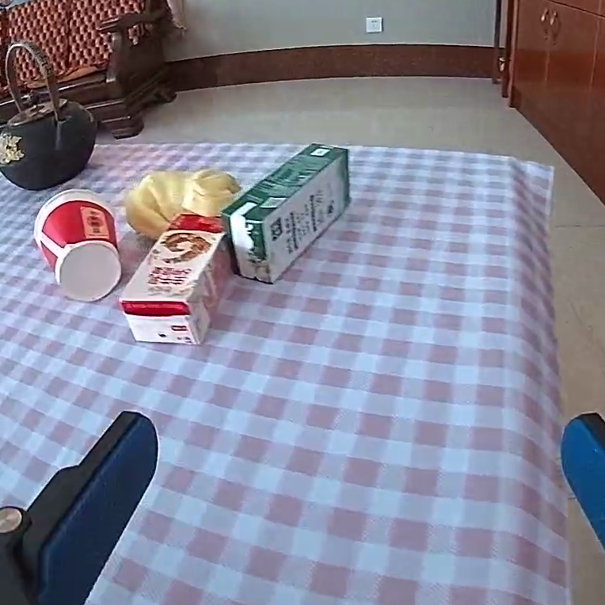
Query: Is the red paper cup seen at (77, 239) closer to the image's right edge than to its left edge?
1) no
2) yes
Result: 1) no
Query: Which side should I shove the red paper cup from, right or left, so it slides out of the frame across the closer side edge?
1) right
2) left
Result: 1) right
